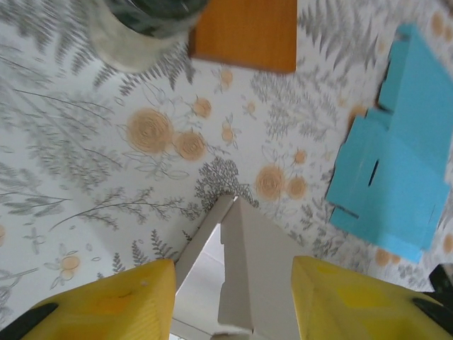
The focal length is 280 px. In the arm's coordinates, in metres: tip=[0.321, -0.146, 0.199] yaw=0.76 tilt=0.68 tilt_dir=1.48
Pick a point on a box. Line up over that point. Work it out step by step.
Box: pixel (235, 297)
Going straight down, the gripper lands at: (130, 206)
Error right in the picture ~ 0.048 m
Error up in the picture ~ -0.054 m
Picture right, in the arm's axes = (cos(yaw), sin(yaw)) = (cos(0.76), sin(0.76)) = (0.725, 0.689)
Picture up, in the arm's axes = (-sin(yaw), cos(yaw)) = (-0.689, 0.725)
Move = error right * picture right + error up * picture up = 0.048 * (0.725, 0.689) + (-0.054) * (-0.689, 0.725) = (0.072, -0.006) m
New position = tip + move = (0.321, -0.146) + (0.072, -0.006) = (0.393, -0.152) m
Length of the move = sqrt(0.072**2 + (-0.006)**2) = 0.072 m
Lined up before moving (within 0.02 m)? 0.072 >= 0.02, so no
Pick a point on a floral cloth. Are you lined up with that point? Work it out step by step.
Floral cloth: pixel (117, 161)
Going straight down, the gripper lands at: (130, 206)
Error right in the picture ~ -0.011 m
Error up in the picture ~ 0.041 m
Picture right, in the arm's axes = (cos(yaw), sin(yaw)) = (cos(0.76), sin(0.76)) = (0.725, 0.689)
Picture up, in the arm's axes = (-sin(yaw), cos(yaw)) = (-0.689, 0.725)
Move = error right * picture right + error up * picture up = -0.011 * (0.725, 0.689) + 0.041 * (-0.689, 0.725) = (-0.036, 0.022) m
New position = tip + move = (0.321, -0.146) + (-0.036, 0.022) = (0.285, -0.124) m
Length of the move = sqrt((-0.036)**2 + 0.022**2) = 0.042 m
Lined up (within 0.02 m)? 0.042 >= 0.02, so no
